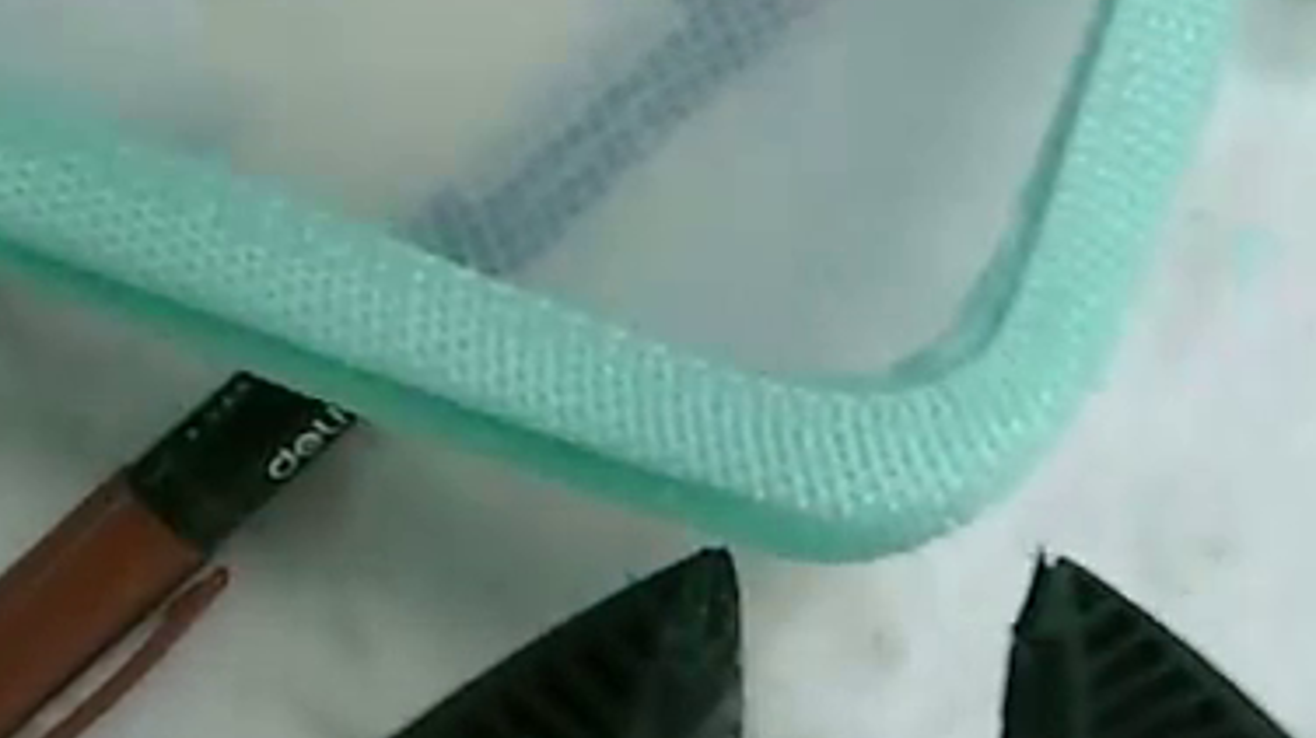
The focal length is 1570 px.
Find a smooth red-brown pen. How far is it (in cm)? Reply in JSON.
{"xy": [5, 638], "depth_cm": 14.6}
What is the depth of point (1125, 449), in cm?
16.4
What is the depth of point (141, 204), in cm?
13.0
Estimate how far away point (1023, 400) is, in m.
0.120
